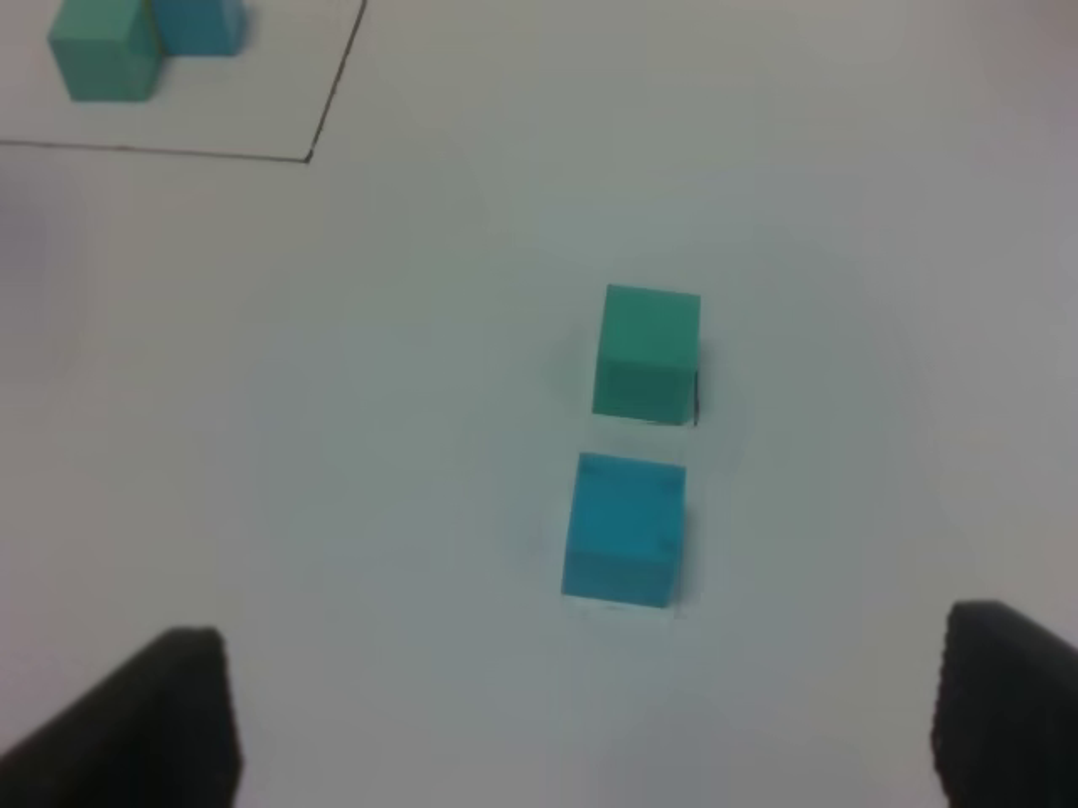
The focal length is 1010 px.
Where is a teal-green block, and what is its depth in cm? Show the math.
Location: (647, 349)
Edges: (644, 419), (655, 290)
Size in the image = √((655 − 644)² + (419 − 290)²) = 129 px
Actual size ≈ 5.3 cm
Depth = focal length × actual size ÷ size in the image = 1010 × 5.3 ÷ 129 = 41.5 cm
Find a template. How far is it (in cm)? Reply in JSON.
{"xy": [106, 46], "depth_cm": 50.1}
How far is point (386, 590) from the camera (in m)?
0.377
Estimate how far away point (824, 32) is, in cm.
59.8
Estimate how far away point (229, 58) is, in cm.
55.5
